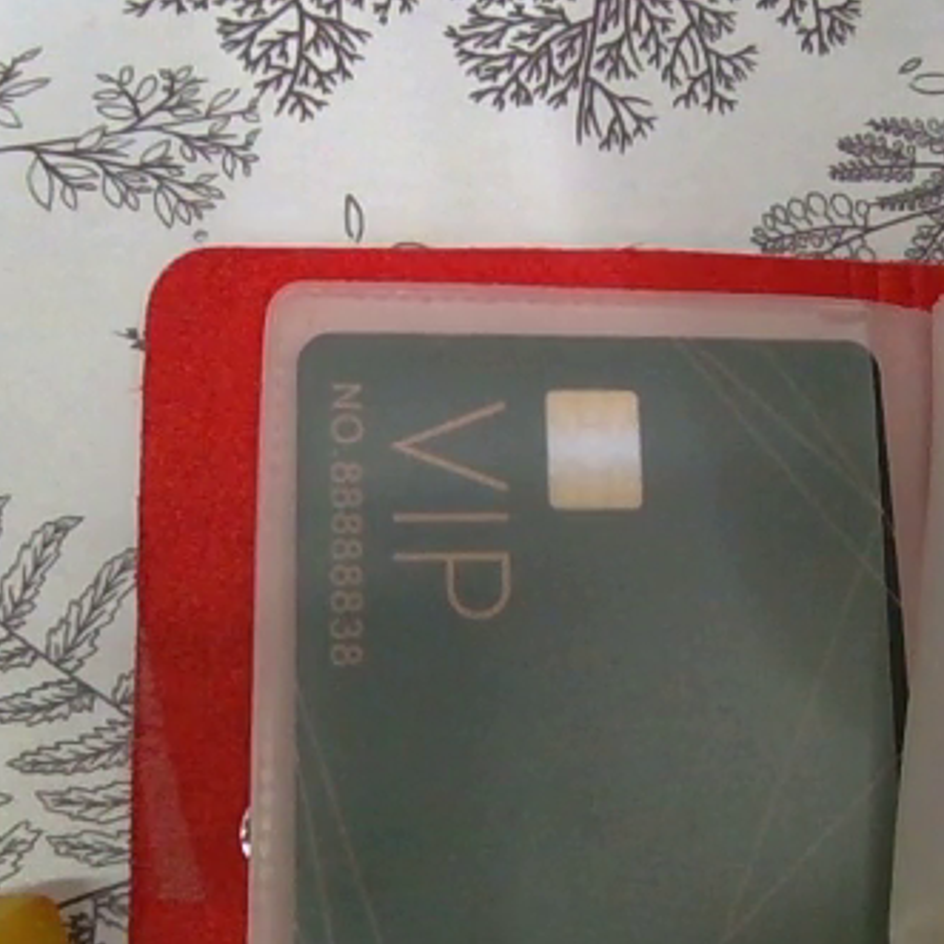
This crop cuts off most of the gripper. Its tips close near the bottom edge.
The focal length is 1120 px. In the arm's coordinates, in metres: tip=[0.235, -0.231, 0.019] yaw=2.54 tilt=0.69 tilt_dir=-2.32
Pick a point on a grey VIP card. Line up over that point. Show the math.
Grey VIP card: at (603, 791)
Where the gripper would land: (547, 941)
Gap right in the image ≈ 0.005 m
Gap up in the image ≈ 0.013 m
Image right, in the arm's axes = (cos(yaw), sin(yaw)) = (cos(2.54), sin(2.54)) = (-0.824, 0.566)
Image up, in the arm's axes = (-sin(yaw), cos(yaw)) = (-0.566, -0.824)
Move = gap right × image right + gap up × image up = 0.005 × (-0.824, 0.566) + 0.013 × (-0.566, -0.824) = (-0.011, -0.008) m
Goal = tip + move = (0.235, -0.231) + (-0.011, -0.008) = (0.224, -0.239) m
Length of the move = √((-0.011)² + (-0.008)²) = 0.014 m
Lined up to begin with (within 0.02 m)? 0.014 < 0.02, so yes
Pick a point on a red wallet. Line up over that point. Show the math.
Red wallet: at (201, 703)
Where the gripper would land: (547, 941)
Gap right in the image ≈ -0.030 m
Gap up in the image ≈ 0.021 m
Image right, in the arm's axes = (cos(yaw), sin(yaw)) = (cos(2.54), sin(2.54)) = (-0.824, 0.566)
Image up, in the arm's axes = (-sin(yaw), cos(yaw)) = (-0.566, -0.824)
Move = gap right × image right + gap up × image up = -0.030 × (-0.824, 0.566) + 0.021 × (-0.566, -0.824) = (0.013, -0.034) m
Goal = tip + move = (0.235, -0.231) + (0.013, -0.034) = (0.248, -0.265) m
Length of the move = √(0.013² + (-0.034)²) = 0.036 m
Lined up to begin with (within 0.02 m)? 0.036 ≥ 0.02, so no
